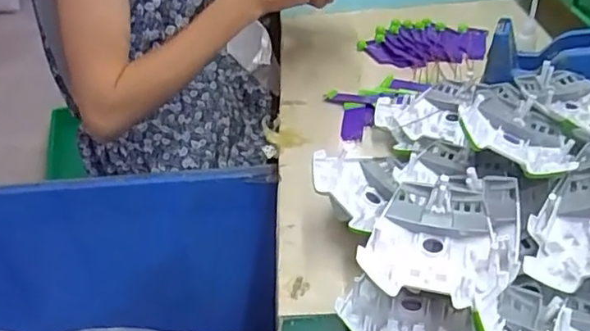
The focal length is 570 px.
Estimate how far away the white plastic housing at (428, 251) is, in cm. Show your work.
Edge pixels: (357, 248), (519, 248)
Actual span ≈ 12.5 cm
Span in pixels = 519 − 357 = 162 px
Distance from the camera = focal length × actual span ÷ span in pixels = 570 × 12.5 ÷ 162 = 44.0 cm
